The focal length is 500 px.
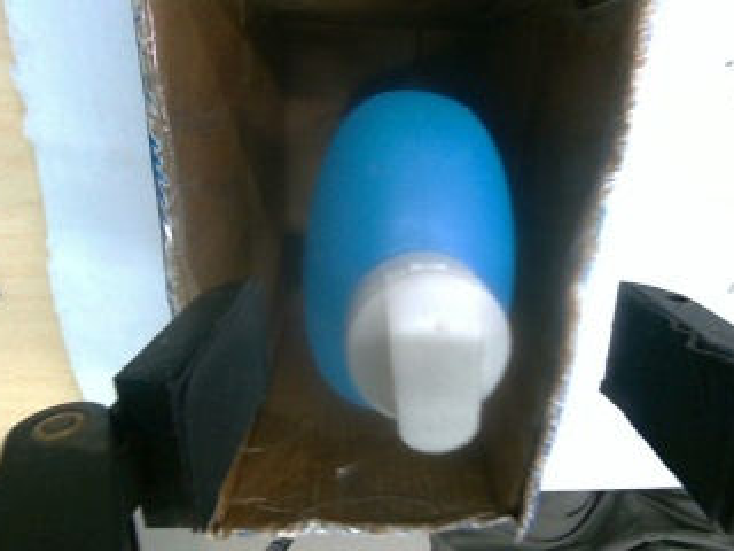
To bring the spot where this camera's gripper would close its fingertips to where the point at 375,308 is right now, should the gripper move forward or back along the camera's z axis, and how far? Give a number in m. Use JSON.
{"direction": "back", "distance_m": 0.019}

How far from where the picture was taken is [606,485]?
14.23 inches

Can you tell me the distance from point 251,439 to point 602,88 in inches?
6.40

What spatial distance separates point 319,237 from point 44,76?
22.7cm

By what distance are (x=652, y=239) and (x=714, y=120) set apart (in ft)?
0.24

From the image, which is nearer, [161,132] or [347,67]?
[161,132]

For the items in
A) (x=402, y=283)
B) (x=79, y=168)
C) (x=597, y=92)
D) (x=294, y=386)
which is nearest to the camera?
(x=402, y=283)

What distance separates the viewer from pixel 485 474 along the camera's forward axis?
167mm

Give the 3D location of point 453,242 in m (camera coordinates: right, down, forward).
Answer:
(0.019, -0.007, 0.107)

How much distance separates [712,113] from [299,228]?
0.24 metres

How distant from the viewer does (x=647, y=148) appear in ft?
0.91

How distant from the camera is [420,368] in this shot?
90mm

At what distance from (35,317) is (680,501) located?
2.070ft

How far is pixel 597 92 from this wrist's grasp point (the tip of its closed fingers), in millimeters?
64

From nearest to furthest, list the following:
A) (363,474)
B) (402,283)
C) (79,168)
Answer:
(402,283) < (363,474) < (79,168)

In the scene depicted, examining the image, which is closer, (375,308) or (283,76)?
(375,308)

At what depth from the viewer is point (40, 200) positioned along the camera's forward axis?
0.29 metres

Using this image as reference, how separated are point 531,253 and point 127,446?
11.5cm

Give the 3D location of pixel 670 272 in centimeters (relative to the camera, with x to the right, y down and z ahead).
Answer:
(19.1, -0.2, 30.4)

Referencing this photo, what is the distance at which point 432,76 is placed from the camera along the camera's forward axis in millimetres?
257

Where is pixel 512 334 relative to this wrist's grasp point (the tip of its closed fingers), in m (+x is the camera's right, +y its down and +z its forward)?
(0.032, 0.011, 0.044)

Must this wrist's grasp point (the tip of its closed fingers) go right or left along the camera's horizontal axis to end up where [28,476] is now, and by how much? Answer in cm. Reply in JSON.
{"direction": "left", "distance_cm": 5.1}

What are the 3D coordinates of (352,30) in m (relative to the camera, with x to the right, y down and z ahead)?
(-0.007, -0.122, 0.249)

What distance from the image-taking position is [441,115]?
0.391 ft

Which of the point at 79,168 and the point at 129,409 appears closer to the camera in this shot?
the point at 129,409

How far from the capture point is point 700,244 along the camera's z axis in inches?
11.74

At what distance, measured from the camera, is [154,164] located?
0.358ft
